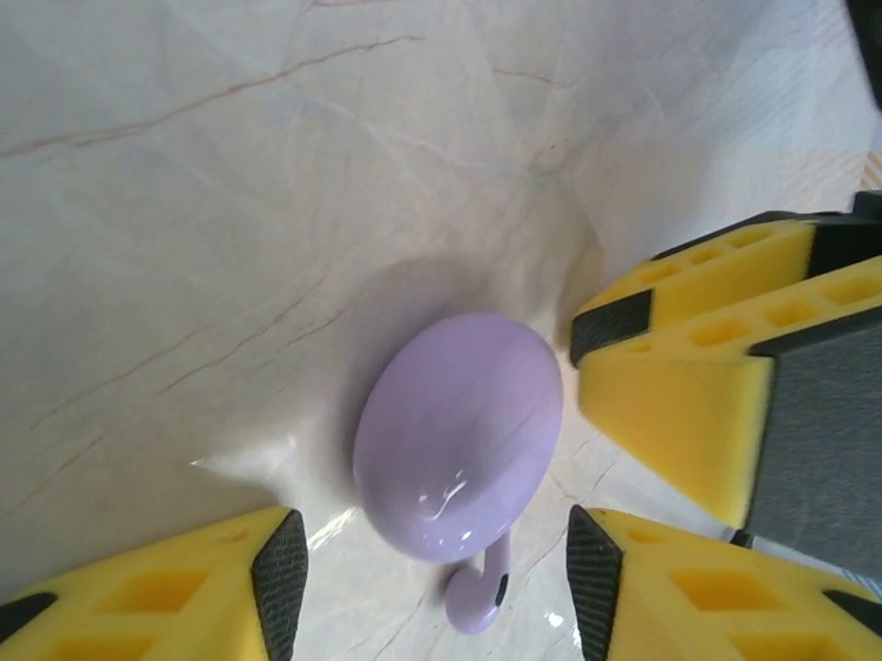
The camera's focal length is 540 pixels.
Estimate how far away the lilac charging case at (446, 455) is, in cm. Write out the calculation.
Real span ≈ 4.7 cm
Edge pixels: (400, 548), (513, 322)
Apparent span = √((513 - 400)² + (548 - 322)²) = 253 px
Depth = focal length · real span / apparent span = 540 · 4.7 / 253 = 10.0 cm
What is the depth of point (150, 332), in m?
0.069
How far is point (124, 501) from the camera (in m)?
0.072
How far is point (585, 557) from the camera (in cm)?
8.5
